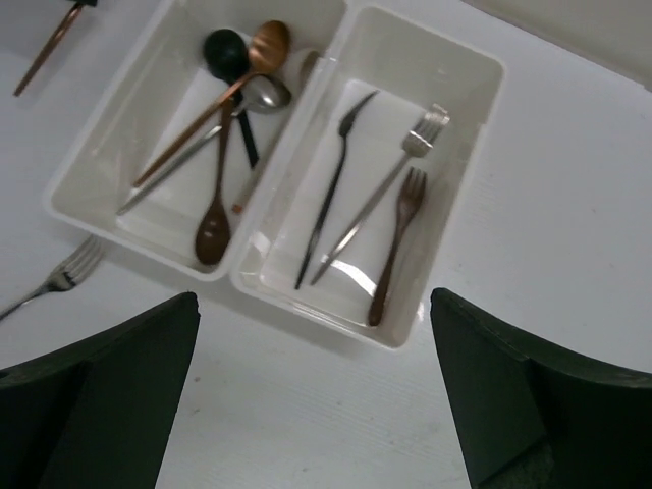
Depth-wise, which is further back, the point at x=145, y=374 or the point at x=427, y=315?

the point at x=427, y=315

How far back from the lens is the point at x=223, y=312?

approx. 369 millimeters

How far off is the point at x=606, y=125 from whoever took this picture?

approx. 447 millimeters

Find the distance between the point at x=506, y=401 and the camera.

approx. 86 millimeters

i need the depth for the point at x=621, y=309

approx. 407 millimeters

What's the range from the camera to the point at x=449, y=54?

approx. 355 millimeters

